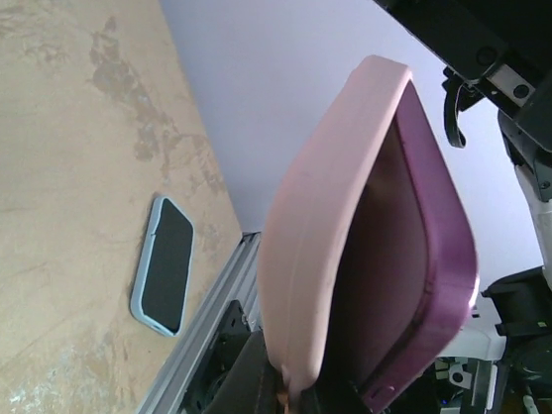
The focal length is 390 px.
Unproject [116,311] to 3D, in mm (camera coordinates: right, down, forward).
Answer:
(-145, 95, 350)

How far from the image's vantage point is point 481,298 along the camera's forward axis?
435 mm

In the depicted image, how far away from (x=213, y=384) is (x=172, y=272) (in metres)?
0.15

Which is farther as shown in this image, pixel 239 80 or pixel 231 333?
pixel 239 80

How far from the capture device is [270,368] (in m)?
0.07

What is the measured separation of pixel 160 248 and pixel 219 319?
16.4 cm

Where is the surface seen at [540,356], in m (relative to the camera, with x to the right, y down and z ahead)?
(0.274, 0.154, 0.389)

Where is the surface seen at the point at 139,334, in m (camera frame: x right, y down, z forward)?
(-0.132, 0.123, 0.372)

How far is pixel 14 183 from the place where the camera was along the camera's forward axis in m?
0.28

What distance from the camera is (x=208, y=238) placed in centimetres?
56.8

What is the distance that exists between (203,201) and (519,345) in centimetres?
43.6

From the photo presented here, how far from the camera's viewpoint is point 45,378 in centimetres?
26.7

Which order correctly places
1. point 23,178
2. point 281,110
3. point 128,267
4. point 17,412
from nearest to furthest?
point 17,412 < point 23,178 < point 128,267 < point 281,110

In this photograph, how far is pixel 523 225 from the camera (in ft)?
2.25

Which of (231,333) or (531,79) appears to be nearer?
(531,79)

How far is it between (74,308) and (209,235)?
277 mm

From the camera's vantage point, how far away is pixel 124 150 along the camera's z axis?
0.42m

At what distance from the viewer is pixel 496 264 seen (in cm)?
72.1

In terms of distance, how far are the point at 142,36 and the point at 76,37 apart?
143mm

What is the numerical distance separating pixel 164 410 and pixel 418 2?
1.316ft

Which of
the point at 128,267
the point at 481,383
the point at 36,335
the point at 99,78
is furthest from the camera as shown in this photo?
the point at 481,383

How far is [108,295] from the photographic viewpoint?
13.60 inches

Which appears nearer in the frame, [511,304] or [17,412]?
[17,412]
